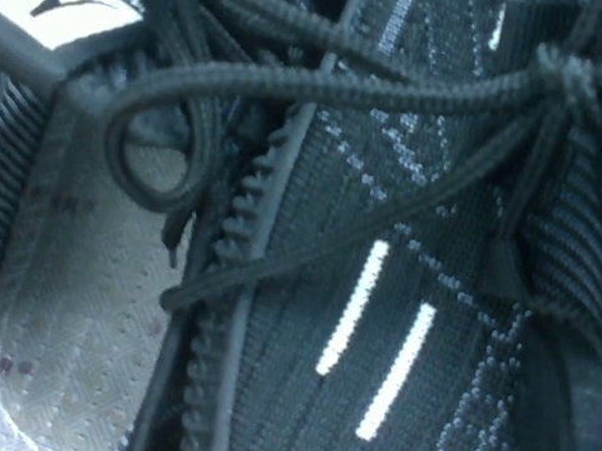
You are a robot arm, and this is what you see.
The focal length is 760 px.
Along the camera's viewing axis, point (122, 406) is 201 millimetres out.
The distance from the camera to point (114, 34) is 131 millimetres.
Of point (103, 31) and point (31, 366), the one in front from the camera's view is point (103, 31).
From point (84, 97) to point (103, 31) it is 14 millimetres.
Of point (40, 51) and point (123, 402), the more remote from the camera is point (123, 402).
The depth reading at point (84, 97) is 122 millimetres.
